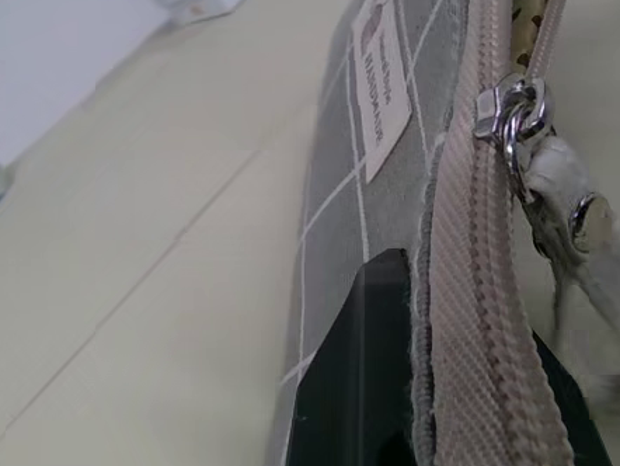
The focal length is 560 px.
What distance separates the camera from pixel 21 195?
1.558ft

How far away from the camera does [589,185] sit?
7.4 centimetres

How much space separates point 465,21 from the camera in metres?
0.094

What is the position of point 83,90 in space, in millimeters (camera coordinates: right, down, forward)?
(-262, -167, 666)

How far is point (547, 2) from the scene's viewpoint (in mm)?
90

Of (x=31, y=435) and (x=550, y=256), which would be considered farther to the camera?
(x=31, y=435)

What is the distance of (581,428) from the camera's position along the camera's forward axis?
0.059 meters

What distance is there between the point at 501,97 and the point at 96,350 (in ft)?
0.741

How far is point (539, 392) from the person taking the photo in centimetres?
5.8

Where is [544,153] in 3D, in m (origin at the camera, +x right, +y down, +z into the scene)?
(0.031, -0.011, 0.071)

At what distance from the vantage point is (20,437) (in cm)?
24.2

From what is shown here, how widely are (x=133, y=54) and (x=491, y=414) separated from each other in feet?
2.017

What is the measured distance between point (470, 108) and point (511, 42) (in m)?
0.017

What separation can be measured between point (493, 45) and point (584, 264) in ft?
0.121

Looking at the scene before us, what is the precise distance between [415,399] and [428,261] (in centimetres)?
1.8

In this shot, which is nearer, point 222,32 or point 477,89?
point 477,89

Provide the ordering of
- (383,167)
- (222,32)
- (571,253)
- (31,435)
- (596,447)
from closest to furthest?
(596,447)
(571,253)
(383,167)
(31,435)
(222,32)

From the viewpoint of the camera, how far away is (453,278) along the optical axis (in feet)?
0.217

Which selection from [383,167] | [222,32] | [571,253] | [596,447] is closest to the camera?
[596,447]

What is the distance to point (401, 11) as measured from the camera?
0.132 metres

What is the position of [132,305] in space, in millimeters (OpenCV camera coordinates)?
(-80, 33, 262)

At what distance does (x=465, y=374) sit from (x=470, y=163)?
0.029m

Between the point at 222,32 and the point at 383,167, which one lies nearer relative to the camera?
the point at 383,167
